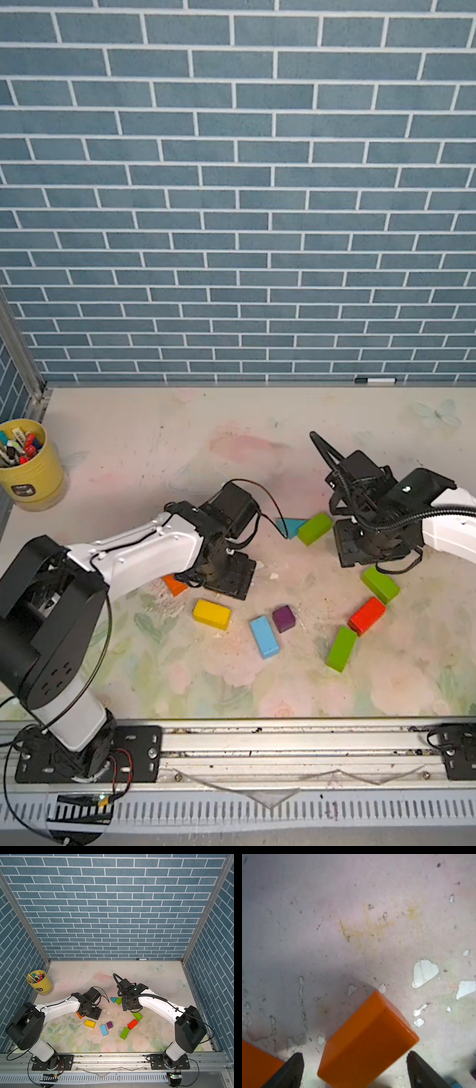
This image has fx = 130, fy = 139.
How much lateral travel brings the tool tip in line with the glossy orange brick seen at 366,1036 (centimeters)?
Right: 0.6 cm.
In the gripper's camera frame: up or down to point at the glossy orange brick seen at 366,1036?
Up.
Looking at this photo, what's the depth of the glossy orange brick seen at 366,1036 (centimeters)?
Roughly 7.5 cm.
